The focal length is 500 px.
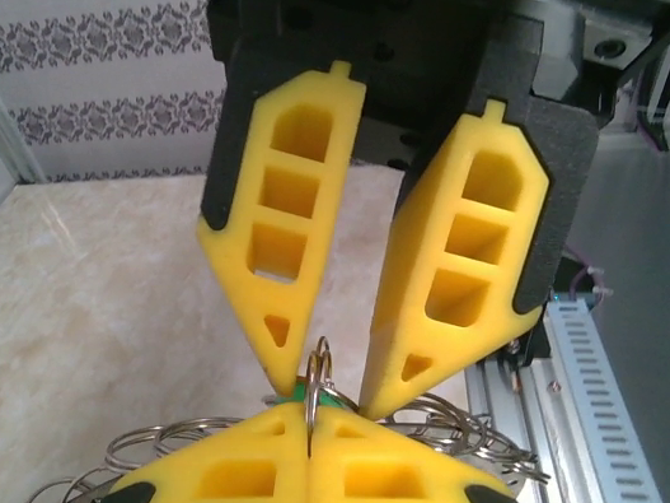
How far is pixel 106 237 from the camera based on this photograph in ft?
2.28

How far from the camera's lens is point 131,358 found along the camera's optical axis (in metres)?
0.53

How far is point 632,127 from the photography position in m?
0.73

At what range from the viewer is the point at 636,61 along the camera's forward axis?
115 millimetres

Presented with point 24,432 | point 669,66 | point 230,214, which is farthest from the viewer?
point 669,66

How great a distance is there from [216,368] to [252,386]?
0.05 metres

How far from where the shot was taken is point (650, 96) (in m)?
0.69

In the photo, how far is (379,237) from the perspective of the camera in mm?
635

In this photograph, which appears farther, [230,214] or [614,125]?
[614,125]

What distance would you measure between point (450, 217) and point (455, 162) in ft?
0.04

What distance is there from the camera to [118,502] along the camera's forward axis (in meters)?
0.06

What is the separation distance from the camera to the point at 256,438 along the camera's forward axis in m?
0.08

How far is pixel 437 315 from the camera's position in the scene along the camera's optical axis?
11.7cm

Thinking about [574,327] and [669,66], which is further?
[669,66]

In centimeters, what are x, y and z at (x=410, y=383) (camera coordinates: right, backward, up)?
(1.5, -10.1, -2.6)

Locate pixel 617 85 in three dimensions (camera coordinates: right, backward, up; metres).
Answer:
(0.068, -0.123, 0.040)

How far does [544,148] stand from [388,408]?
0.06 meters

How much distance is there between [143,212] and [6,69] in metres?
0.34

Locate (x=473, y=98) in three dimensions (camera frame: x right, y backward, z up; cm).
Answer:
(2.7, -9.8, 2.9)

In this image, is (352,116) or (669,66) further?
(669,66)

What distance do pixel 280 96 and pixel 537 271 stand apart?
0.06 metres

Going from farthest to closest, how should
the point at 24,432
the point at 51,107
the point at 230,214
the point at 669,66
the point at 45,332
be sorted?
the point at 51,107 → the point at 669,66 → the point at 45,332 → the point at 24,432 → the point at 230,214

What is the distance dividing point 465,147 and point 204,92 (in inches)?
29.25
